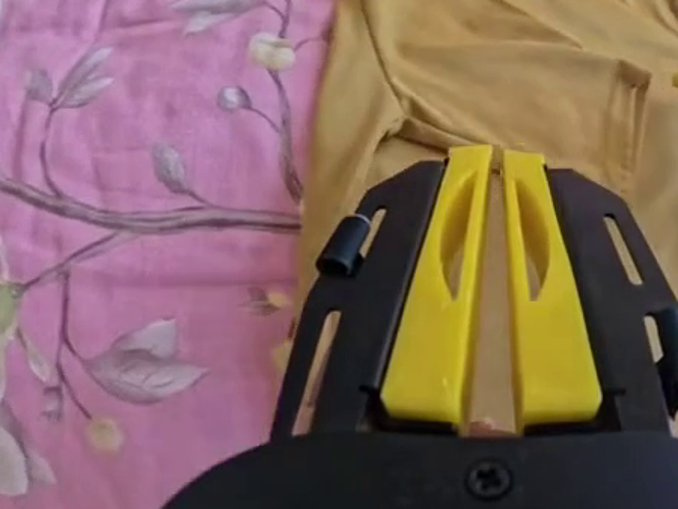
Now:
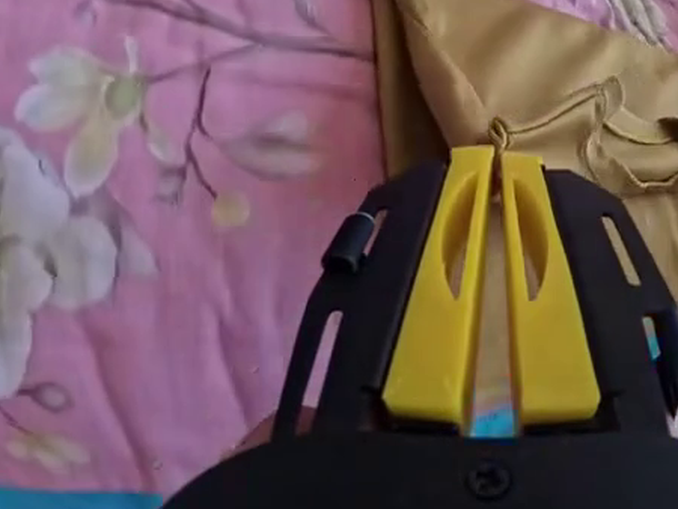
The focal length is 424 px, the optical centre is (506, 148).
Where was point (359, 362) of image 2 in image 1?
on the gripper
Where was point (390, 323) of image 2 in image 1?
on the gripper
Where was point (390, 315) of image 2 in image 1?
on the gripper
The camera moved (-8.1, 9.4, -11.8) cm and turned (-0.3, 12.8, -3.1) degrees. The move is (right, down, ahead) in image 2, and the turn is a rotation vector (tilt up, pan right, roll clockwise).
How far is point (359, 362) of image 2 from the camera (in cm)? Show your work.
Same point in image 1: it moves with the camera, so can't triangulate
Depth ≈ 6.4 cm
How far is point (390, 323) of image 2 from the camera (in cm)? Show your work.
Same point in image 1: it moves with the camera, so can't triangulate
Depth ≈ 7.1 cm
